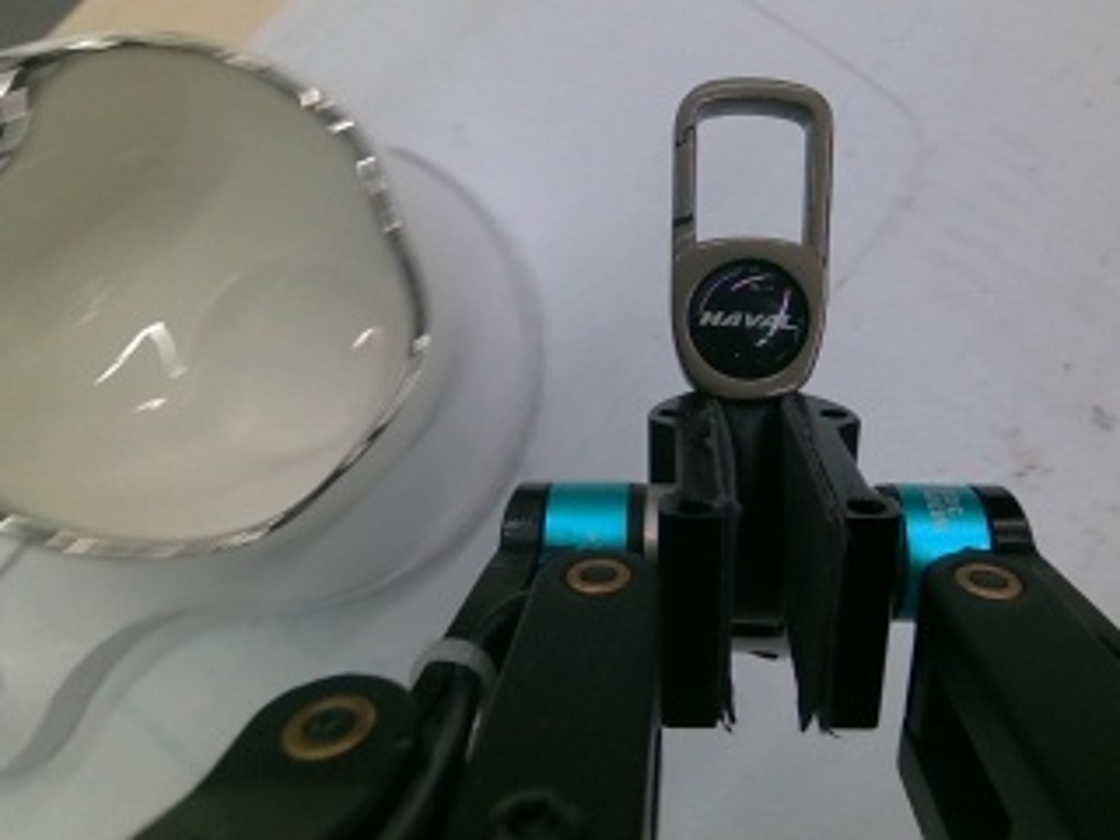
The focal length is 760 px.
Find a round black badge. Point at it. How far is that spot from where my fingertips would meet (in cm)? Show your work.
Where the fingertips would meet: at (737, 470), depth ~ 11.4 cm
Round black badge: at (747, 316), depth ~ 11.9 cm
Ahead = object depth - fingertip depth = 11.9 - 11.4 = 0.5 cm
Right of the fingertips ~ 0.2 cm
Down from the fingertips ~ -2.4 cm
Straight-line distance = sqrt(ahead**2 + right**2 + down**2) = sqrt(0.5**2 + 0.2**2 + (-2.4)**2) = 2.5 cm
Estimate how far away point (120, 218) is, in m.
0.225
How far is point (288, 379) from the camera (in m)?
0.253
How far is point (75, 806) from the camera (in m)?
0.248
